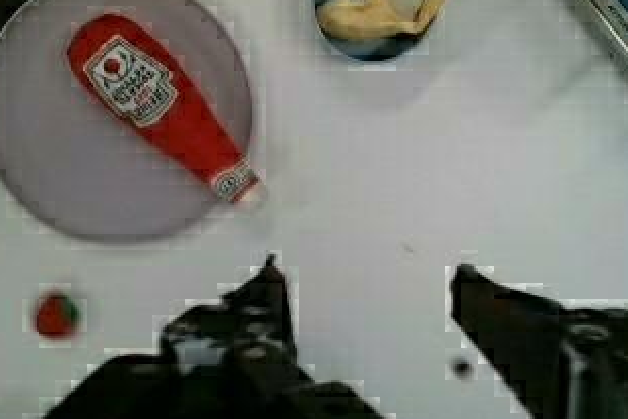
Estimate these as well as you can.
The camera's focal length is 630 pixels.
> If the photo were read like a map with north at the top, which of the ketchup or the strawberry seen at <55, 314> would be further south?
the strawberry
> Which way should the wrist shift in the image, left or right, to go from hovering above the ketchup to hovering above the strawberry seen at <55, 314>?
left
> Put a dot at the midpoint of the strawberry seen at <55, 314> and the ketchup: is the ketchup to the dot's right or left?
right
